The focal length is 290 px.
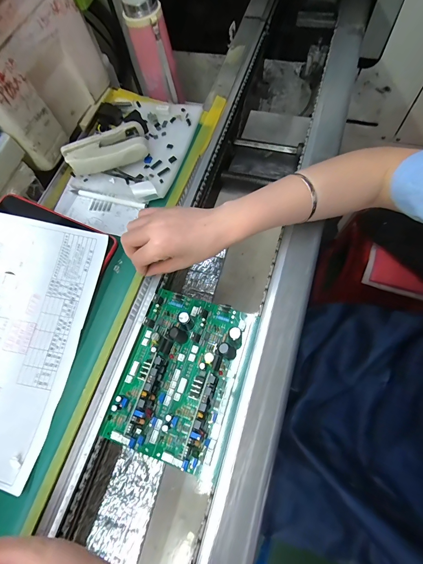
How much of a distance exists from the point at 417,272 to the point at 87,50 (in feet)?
2.571

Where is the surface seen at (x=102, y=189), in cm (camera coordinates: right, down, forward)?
(-16.3, -13.7, 43.2)

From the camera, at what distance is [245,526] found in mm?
269

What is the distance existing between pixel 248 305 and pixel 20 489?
350 millimetres

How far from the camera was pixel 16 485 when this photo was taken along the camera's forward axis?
29.4 cm

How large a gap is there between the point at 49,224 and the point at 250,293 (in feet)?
0.995

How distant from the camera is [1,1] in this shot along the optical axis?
1.234 feet

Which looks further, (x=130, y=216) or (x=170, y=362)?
(x=130, y=216)

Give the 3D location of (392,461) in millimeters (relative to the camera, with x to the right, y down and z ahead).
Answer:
(234, 232, 377)

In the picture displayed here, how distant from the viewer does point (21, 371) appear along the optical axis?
33.9 cm

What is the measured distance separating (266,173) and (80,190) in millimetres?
335

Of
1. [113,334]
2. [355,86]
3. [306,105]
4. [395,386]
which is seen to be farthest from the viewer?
[306,105]

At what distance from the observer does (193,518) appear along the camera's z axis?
375 millimetres

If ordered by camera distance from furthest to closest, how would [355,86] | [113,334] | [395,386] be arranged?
[355,86], [395,386], [113,334]

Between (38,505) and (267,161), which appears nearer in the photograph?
(38,505)

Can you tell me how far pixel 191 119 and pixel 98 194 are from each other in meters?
0.189

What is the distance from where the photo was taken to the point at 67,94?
0.522 meters

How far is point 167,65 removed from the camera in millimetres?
520

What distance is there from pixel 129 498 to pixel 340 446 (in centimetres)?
29.0

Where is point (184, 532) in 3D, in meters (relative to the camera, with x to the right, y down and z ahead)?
(-0.034, 0.317, 0.368)

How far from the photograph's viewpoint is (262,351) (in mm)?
324

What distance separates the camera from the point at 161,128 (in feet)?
1.513
